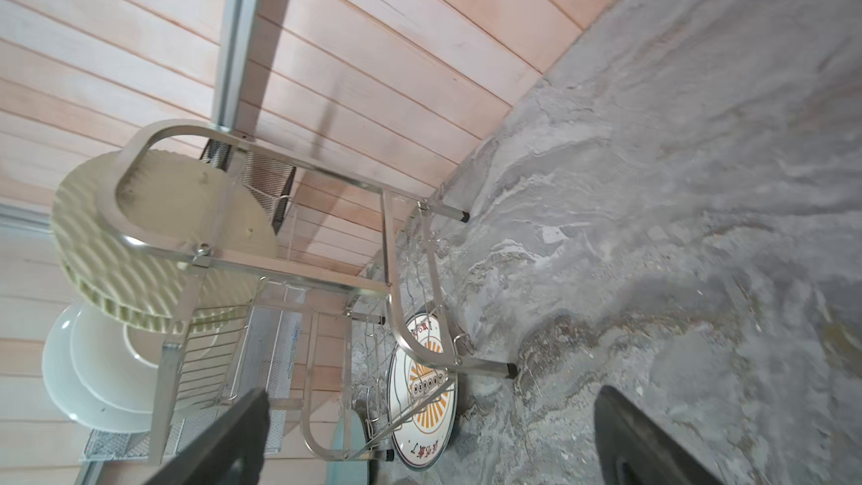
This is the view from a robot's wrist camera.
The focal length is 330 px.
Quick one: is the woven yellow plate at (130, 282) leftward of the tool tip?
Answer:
Yep.
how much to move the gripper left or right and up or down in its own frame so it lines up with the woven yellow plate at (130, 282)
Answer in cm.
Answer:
Move 24.3 cm left and 7.4 cm down.
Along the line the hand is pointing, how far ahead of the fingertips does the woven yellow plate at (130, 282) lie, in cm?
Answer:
15.1 cm ahead.
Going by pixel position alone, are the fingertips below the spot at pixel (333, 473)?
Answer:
Nope.
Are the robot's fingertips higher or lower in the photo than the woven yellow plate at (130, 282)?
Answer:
The robot's fingertips are lower in the photo.
